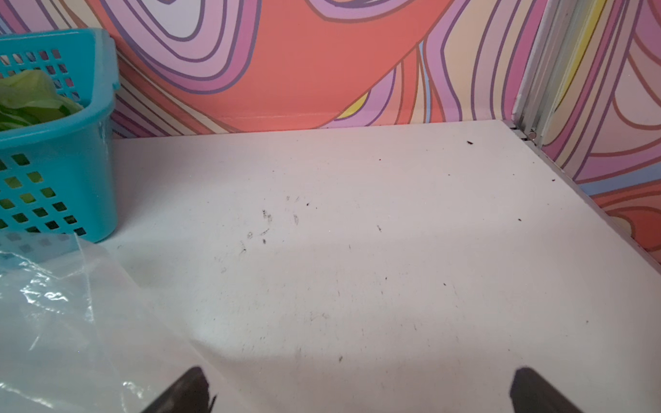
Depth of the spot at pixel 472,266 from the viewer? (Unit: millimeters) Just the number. 245
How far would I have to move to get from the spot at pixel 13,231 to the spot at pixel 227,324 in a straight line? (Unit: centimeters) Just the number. 16
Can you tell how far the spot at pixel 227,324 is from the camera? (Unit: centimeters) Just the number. 22
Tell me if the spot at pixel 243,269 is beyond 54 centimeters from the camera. No
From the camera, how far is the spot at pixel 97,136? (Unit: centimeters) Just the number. 24
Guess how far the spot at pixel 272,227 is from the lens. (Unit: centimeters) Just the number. 29
